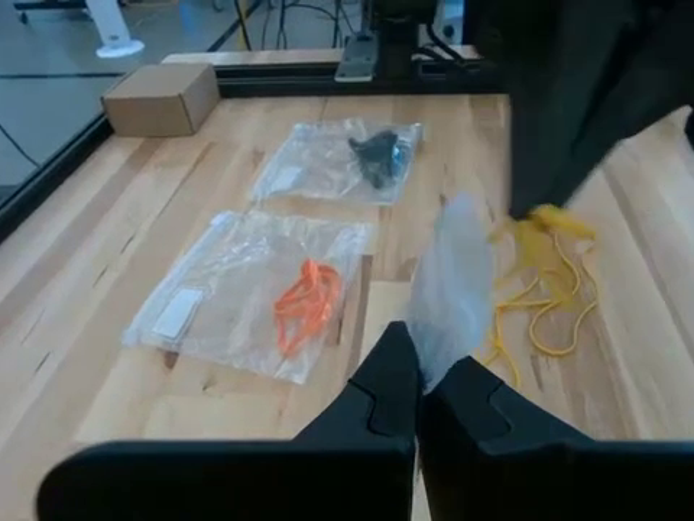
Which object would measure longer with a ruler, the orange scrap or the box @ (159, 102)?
box
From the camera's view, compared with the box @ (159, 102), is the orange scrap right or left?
right
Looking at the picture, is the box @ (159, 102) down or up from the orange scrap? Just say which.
up
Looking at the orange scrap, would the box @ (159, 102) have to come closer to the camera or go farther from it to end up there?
closer
